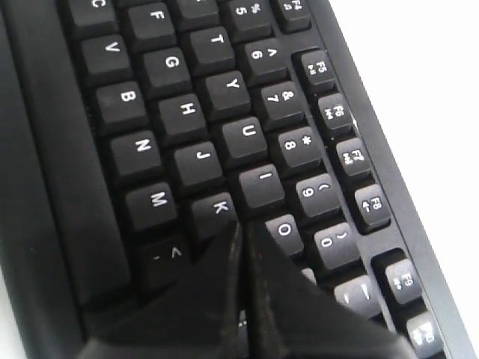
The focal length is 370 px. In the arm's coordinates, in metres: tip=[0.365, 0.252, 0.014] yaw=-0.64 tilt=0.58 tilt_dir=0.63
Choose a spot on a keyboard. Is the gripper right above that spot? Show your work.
Keyboard: at (187, 117)
Where the gripper would land: (241, 266)
Gap right in the picture ≈ -0.020 m
Gap up in the picture ≈ 0.051 m
Picture right, in the arm's axes = (cos(yaw), sin(yaw)) = (cos(-0.64), sin(-0.64)) = (0.802, -0.597)
Picture up, in the arm's axes = (-sin(yaw), cos(yaw)) = (0.597, 0.802)
Move = gap right · picture right + gap up · picture up = -0.020 · (0.802, -0.597) + 0.051 · (0.597, 0.802) = (0.014, 0.053) m
Goal = tip + move = (0.365, 0.252) + (0.014, 0.053) = (0.379, 0.305) m
Distance to move = √(0.014² + 0.053²) = 0.055 m
Lined up (within 0.02 m)? 0.055 ≥ 0.02, so no
